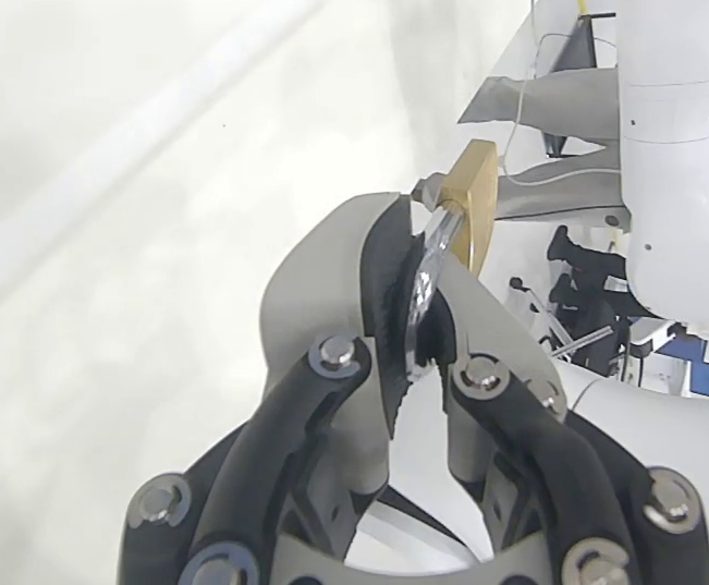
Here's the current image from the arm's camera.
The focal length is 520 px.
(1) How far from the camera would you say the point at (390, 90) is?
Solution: That's 43.8 cm.
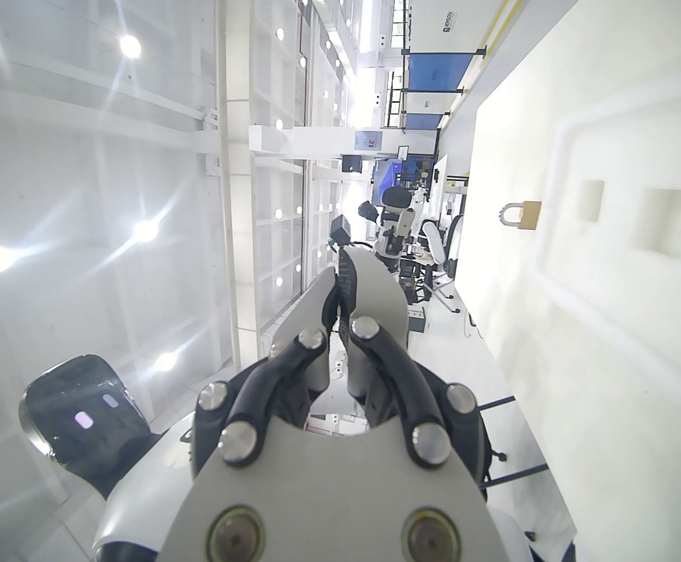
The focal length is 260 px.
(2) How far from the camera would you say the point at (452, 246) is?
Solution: That's 268.6 cm.
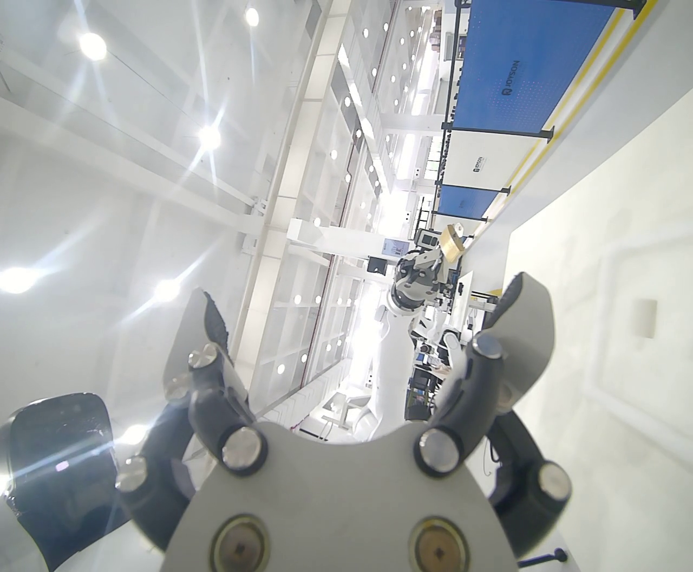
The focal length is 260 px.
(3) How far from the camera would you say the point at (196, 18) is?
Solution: That's 282.3 cm.
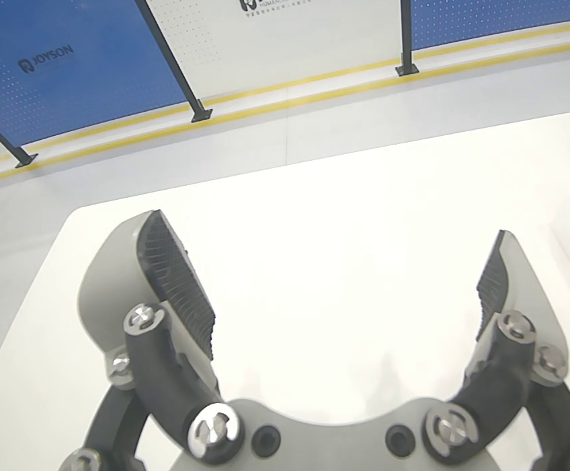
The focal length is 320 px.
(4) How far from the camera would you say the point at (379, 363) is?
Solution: That's 25.5 cm.
